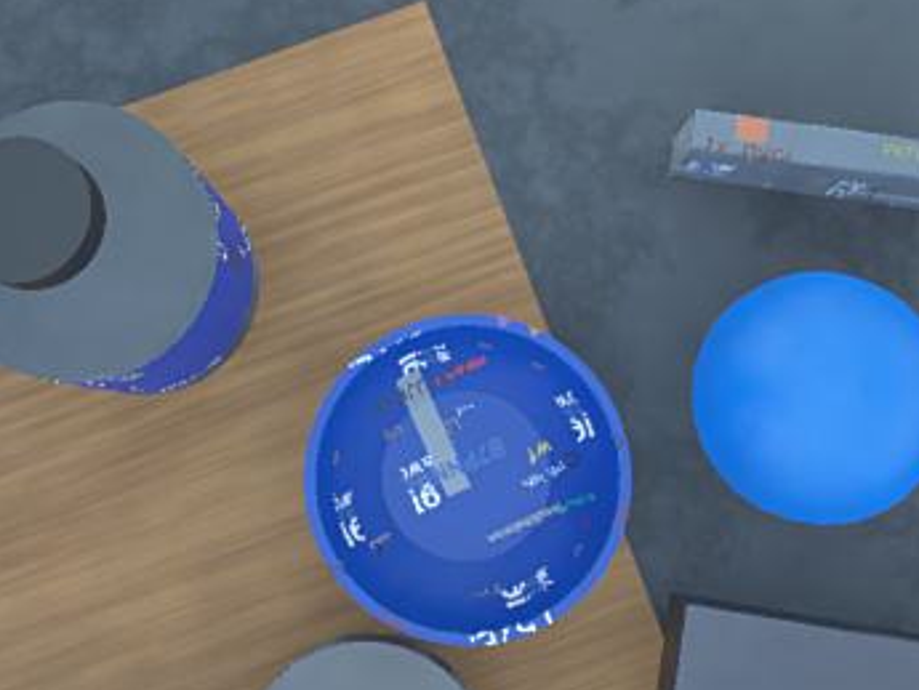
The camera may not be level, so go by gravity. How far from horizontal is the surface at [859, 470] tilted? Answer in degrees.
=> 36
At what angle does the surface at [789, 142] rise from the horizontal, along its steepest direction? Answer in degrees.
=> 0
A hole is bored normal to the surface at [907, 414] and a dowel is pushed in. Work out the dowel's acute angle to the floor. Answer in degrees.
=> 63
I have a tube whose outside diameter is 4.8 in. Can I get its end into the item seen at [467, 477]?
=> no
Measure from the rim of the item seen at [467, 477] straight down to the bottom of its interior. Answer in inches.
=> 1.0
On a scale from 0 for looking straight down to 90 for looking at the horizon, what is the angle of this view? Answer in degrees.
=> 4
